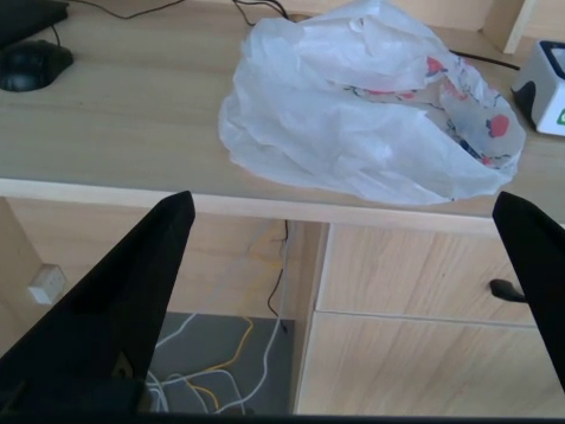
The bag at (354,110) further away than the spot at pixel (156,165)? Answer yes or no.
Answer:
No.
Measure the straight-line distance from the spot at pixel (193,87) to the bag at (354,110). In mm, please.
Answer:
roughly 281 millimetres
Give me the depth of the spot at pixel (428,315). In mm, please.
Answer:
Approximately 412 millimetres.
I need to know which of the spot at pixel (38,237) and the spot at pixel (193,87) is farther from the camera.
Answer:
The spot at pixel (38,237).
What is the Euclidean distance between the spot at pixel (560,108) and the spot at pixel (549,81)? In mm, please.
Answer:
It comes to 34 millimetres.
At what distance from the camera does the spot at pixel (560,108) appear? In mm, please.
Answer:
That's 396 millimetres.
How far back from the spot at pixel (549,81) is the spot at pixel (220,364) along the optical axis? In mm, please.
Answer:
The spot at pixel (220,364) sits 782 millimetres further back.
